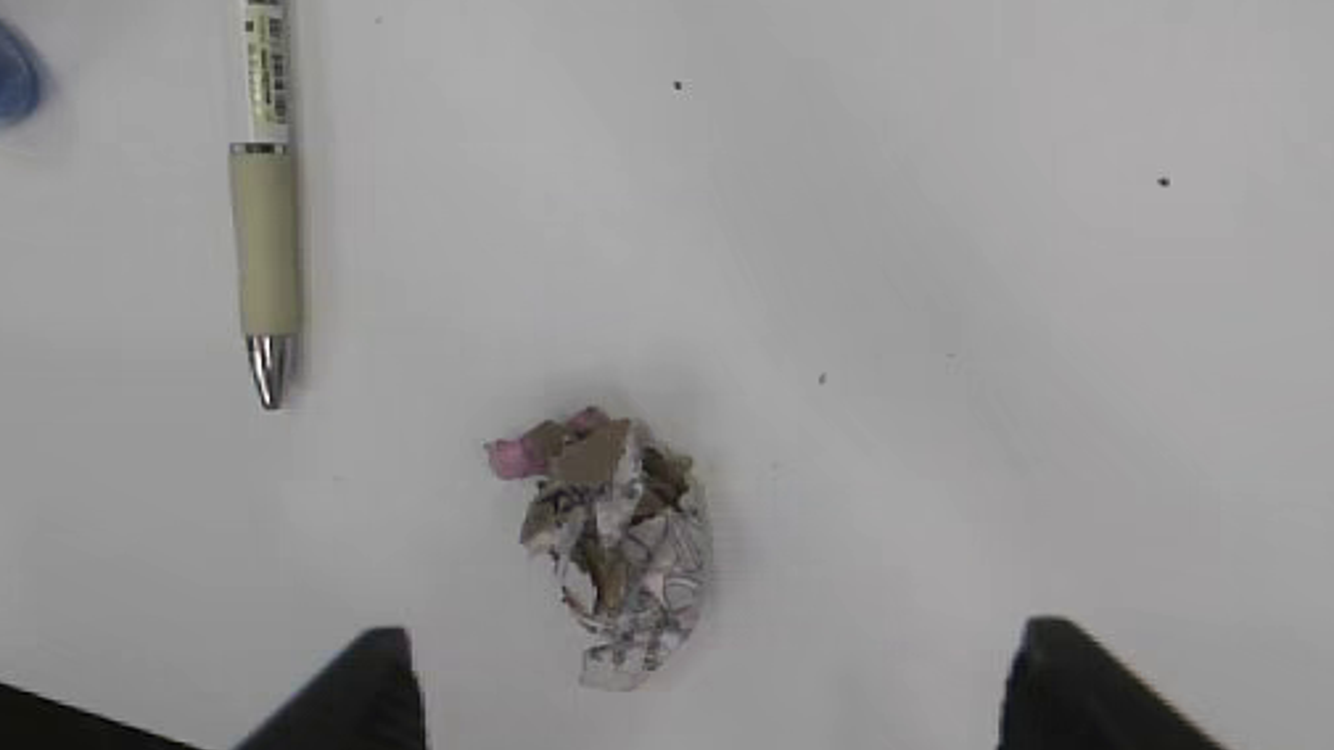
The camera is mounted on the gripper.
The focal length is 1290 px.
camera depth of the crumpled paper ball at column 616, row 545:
26.7 cm
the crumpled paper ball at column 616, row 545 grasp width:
3.5 cm
